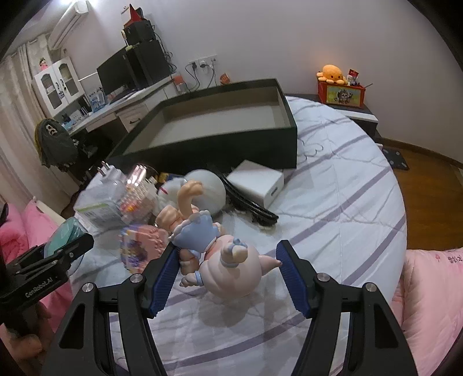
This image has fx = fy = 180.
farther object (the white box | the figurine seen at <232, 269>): the white box
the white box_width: 5.3 cm
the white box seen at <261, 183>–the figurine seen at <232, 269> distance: 10.3 cm
